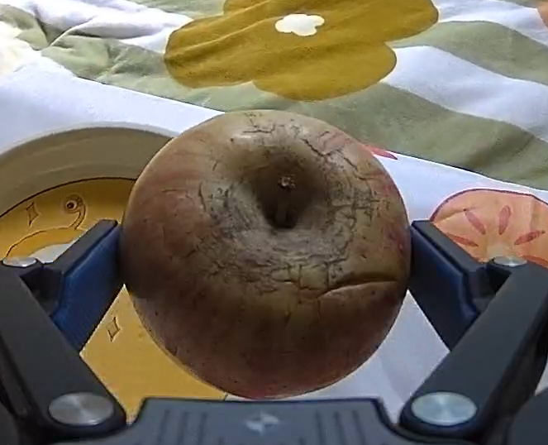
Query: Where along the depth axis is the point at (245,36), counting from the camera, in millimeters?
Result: 663 mm.
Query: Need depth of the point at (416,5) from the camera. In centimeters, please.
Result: 66.0 cm.
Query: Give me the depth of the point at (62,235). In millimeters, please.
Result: 314 mm.
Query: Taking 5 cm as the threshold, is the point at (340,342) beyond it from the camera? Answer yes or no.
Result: Yes.
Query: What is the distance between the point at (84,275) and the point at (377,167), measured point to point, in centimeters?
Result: 6.3 cm.
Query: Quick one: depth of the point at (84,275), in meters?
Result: 0.113 m.
